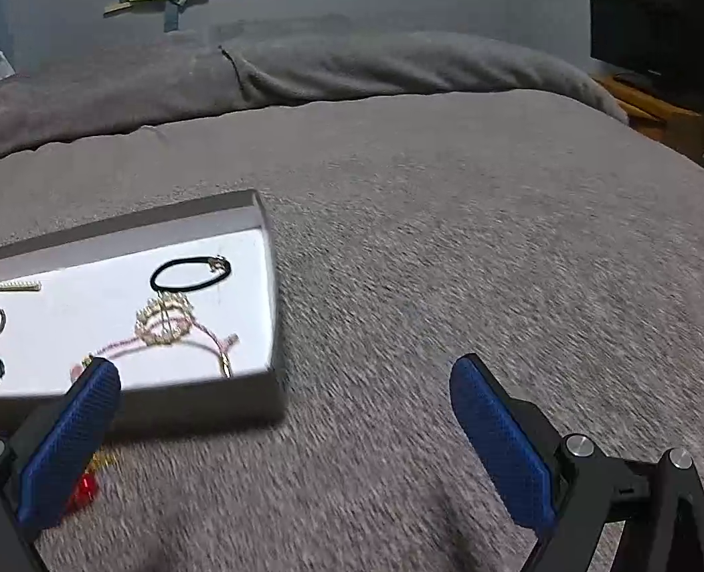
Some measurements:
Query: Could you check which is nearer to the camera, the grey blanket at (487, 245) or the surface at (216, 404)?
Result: surface at (216, 404)
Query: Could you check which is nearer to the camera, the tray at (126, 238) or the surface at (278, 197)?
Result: tray at (126, 238)
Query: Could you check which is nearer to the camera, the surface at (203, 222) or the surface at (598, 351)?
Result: surface at (598, 351)
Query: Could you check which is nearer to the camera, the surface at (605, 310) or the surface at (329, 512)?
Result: surface at (329, 512)
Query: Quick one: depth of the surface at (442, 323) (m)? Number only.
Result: 0.234
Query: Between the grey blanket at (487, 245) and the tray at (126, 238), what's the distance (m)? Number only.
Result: 0.288
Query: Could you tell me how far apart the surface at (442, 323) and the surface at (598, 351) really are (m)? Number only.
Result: 0.096
